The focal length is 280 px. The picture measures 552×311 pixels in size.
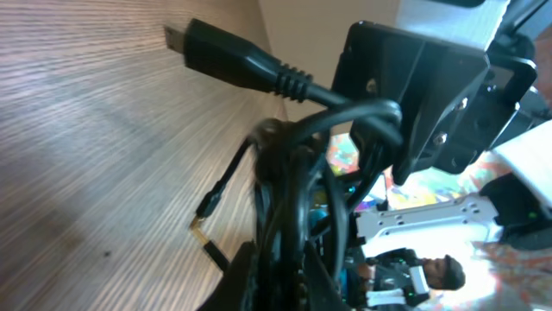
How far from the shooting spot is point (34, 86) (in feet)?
0.513

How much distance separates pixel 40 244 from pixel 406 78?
0.208 metres

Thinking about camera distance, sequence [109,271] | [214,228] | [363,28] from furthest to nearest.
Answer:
[214,228] > [109,271] > [363,28]

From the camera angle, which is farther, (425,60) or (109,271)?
(109,271)

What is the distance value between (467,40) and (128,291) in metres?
0.261

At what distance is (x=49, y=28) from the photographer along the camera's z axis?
0.561 ft

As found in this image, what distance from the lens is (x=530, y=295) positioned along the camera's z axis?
9.198 ft

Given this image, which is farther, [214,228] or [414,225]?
[414,225]

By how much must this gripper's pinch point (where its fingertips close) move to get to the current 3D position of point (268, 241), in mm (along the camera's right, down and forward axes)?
(-1, -8, -10)

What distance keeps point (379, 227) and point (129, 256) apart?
0.364 metres

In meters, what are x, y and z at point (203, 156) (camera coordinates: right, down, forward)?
(-0.087, 0.000, 0.336)

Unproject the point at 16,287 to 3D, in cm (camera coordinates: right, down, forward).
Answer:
(-12.5, 6.3, 13.3)

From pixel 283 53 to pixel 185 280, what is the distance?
75.5cm

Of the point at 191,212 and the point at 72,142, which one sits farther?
the point at 191,212

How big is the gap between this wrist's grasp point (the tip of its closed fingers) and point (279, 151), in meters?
0.036

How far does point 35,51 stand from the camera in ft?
0.527

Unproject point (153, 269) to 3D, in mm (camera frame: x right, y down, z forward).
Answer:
(-99, 90, 223)

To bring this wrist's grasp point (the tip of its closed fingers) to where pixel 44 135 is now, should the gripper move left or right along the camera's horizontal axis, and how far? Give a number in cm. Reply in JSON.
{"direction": "left", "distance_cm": 13.1}

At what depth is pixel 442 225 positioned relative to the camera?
410mm

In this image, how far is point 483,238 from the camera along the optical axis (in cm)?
39.8

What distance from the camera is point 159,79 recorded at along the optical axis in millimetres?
273

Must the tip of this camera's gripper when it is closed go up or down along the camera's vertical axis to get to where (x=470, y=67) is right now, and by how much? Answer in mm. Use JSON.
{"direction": "up", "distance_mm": 75}

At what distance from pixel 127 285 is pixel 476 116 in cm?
25.6

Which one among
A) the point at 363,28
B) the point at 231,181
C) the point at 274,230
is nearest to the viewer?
the point at 274,230

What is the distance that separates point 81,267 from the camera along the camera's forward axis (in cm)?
16.5

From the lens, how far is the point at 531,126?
244 mm

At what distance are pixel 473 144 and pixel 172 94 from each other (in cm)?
26.6
